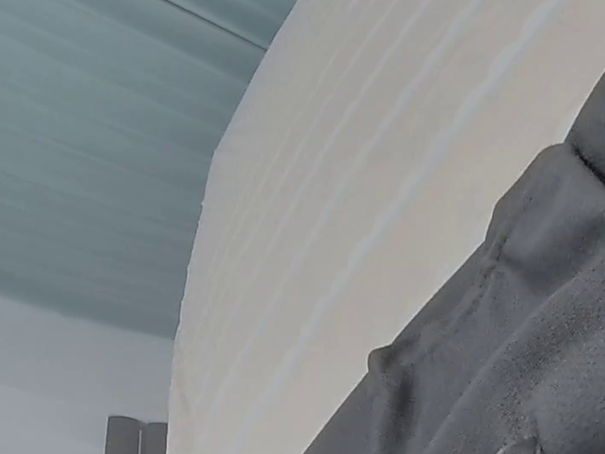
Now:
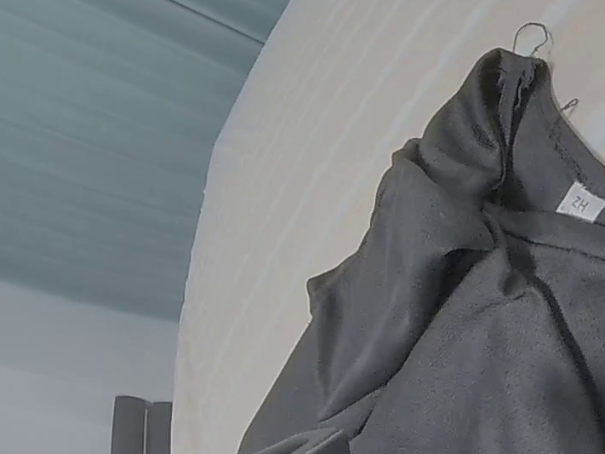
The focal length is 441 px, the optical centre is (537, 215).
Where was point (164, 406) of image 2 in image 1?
[159, 430]
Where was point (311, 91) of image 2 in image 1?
[329, 87]
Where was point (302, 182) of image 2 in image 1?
[322, 192]
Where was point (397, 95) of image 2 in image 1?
[459, 80]
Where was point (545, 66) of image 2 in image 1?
out of view
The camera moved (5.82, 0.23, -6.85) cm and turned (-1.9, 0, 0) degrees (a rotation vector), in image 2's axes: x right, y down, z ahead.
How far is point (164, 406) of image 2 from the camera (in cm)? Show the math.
In image 1: (159, 430)
Lens distortion: too large to triangulate
Estimated depth ~ 160.6 cm
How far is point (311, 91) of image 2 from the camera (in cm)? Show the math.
In image 1: (329, 87)
Lens distortion: too large to triangulate
Estimated depth ~ 50.4 cm
